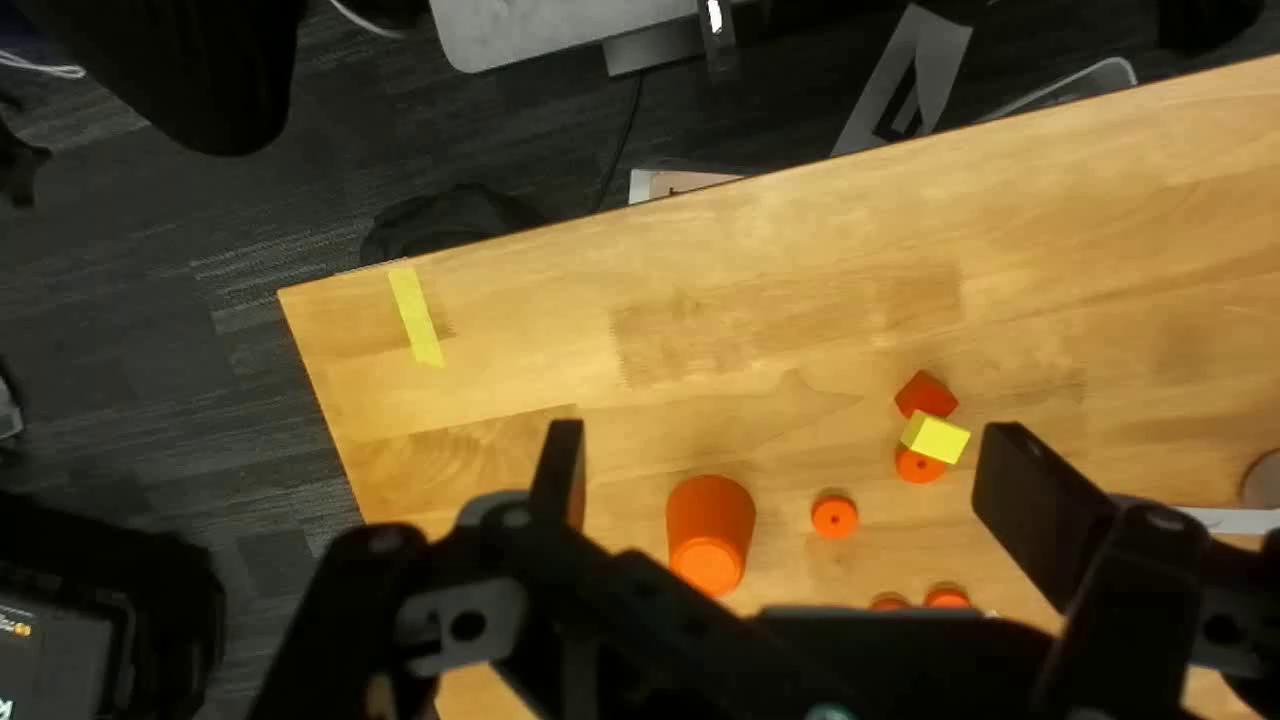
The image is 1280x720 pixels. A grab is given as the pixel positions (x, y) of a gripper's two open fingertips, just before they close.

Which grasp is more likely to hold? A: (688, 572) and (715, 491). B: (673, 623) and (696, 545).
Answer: A

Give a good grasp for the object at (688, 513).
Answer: [[670, 563], [759, 515]]

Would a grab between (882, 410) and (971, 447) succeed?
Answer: Yes

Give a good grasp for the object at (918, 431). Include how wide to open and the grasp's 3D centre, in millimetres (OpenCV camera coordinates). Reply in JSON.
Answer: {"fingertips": [[881, 402], [982, 432]], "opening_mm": 78, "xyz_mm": [217, 40, 550]}

